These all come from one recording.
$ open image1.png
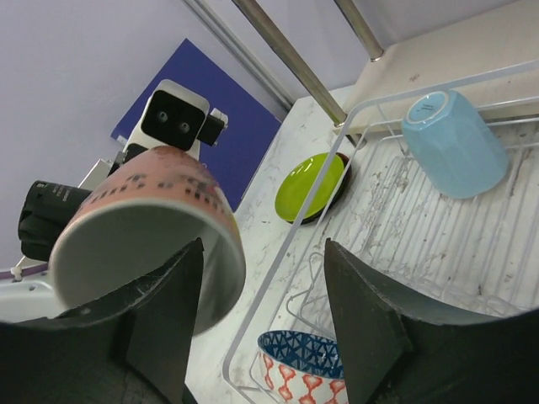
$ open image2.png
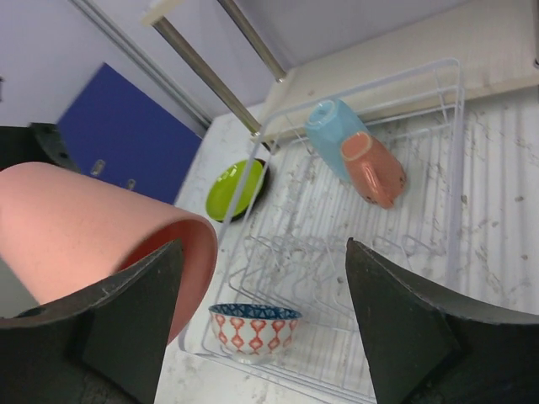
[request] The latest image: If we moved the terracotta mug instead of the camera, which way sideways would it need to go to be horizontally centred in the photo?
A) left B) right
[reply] A)
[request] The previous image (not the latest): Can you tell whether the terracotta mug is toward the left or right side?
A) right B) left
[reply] B)
